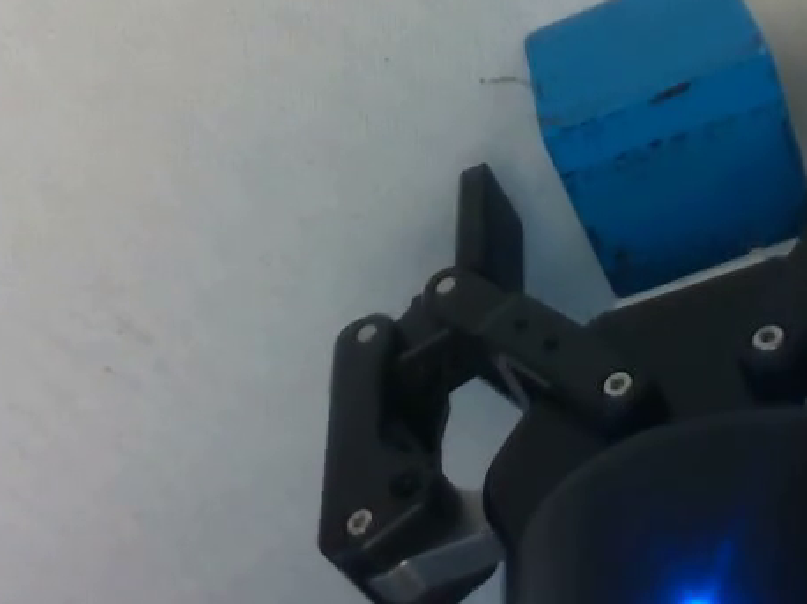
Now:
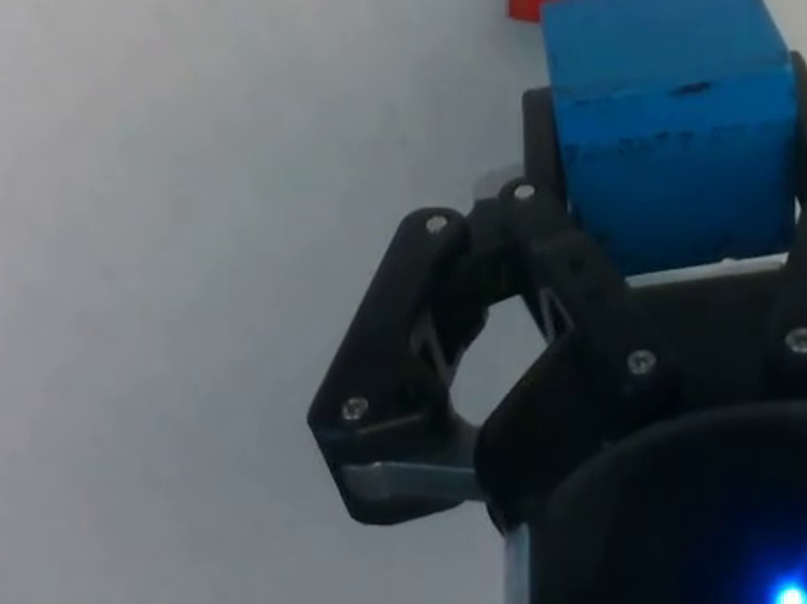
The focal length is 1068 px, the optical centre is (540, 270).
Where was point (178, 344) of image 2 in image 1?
out of view
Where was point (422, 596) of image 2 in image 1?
out of view
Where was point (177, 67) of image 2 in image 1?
out of view
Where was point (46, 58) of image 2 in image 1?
out of view
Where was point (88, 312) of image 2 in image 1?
out of view
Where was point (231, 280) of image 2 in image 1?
out of view
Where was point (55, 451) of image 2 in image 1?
out of view
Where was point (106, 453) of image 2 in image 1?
out of view
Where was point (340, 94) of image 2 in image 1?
out of view
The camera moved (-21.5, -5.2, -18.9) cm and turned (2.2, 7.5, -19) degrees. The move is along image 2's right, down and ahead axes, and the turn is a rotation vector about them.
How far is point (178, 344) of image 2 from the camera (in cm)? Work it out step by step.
Match in image 1: out of view, so can't triangulate
Depth ≈ 47.7 cm
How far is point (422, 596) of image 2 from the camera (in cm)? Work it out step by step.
Match in image 1: out of view, so can't triangulate
Depth ≈ 57.4 cm
